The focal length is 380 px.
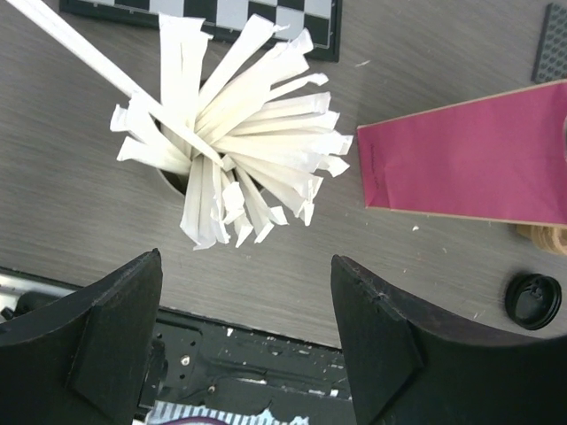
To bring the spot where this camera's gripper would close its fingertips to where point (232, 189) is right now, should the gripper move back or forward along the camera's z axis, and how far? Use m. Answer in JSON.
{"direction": "forward", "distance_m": 0.085}

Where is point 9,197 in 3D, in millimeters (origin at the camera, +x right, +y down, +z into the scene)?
(-280, -15, 367)

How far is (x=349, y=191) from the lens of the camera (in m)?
0.523

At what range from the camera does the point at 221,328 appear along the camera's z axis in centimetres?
46.1

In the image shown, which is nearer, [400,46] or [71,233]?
[71,233]

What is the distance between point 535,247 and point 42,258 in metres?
0.729

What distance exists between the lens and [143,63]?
41.1cm

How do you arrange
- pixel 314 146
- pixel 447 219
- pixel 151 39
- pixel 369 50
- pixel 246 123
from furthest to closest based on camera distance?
pixel 447 219, pixel 369 50, pixel 151 39, pixel 246 123, pixel 314 146

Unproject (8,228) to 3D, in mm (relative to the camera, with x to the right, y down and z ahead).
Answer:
(-282, 17, 367)

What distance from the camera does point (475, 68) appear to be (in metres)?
0.597

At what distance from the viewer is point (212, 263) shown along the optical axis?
0.454 metres

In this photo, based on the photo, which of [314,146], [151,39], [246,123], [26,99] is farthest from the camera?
[151,39]

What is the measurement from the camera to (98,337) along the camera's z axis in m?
0.085

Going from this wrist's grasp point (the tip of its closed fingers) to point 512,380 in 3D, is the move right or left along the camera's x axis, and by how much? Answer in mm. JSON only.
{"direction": "right", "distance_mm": 45}

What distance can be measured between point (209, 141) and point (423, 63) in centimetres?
38.8

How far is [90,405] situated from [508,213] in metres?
0.327

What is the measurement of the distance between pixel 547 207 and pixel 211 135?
0.846 ft

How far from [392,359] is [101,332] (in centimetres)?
6.8

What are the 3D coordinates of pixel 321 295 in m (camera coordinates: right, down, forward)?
(0.049, 0.110, 0.513)

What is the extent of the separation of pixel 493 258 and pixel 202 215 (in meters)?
0.549

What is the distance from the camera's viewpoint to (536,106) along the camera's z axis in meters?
0.295

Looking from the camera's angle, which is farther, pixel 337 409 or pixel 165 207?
pixel 337 409

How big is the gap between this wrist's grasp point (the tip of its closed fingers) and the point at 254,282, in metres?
0.335

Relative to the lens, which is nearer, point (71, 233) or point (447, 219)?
point (71, 233)

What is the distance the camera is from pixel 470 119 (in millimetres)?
349

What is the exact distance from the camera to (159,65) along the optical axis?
41.8cm

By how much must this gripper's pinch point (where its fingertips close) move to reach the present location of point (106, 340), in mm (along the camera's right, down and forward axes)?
(-28, 13, -59)
